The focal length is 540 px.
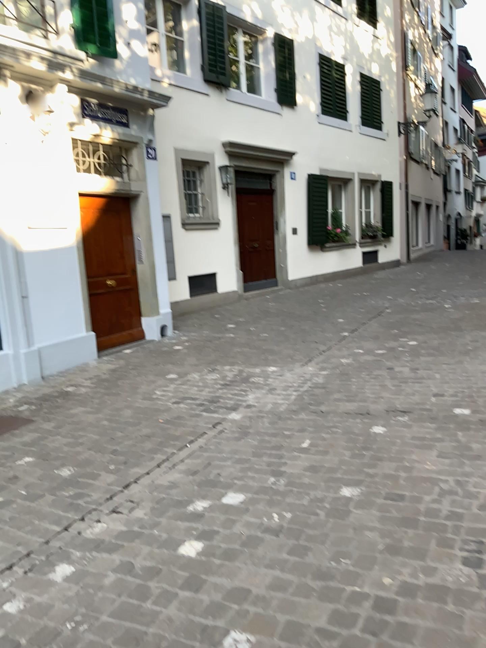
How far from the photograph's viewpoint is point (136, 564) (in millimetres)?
2180

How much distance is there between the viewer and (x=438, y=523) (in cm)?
224

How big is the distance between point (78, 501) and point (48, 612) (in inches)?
33.6

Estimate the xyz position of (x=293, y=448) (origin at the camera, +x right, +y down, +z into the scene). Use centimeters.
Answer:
(31, 78, 321)

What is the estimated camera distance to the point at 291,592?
192 centimetres

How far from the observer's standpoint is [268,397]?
4.25m

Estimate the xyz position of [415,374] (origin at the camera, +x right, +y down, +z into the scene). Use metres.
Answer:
(1.44, 0.48, 4.48)

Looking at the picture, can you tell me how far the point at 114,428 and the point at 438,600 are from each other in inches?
99.9

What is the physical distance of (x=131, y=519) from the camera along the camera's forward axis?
2.56 metres

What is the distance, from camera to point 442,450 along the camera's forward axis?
116 inches

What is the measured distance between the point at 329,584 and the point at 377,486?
0.78 metres

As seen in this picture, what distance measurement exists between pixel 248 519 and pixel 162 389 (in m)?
2.29

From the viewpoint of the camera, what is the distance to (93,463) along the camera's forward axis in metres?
3.23

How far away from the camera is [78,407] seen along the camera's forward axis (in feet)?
14.0

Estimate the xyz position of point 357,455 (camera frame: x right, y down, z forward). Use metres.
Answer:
(0.64, 0.77, 3.00)

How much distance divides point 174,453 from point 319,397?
4.33 ft

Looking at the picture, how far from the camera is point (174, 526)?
8.05 ft
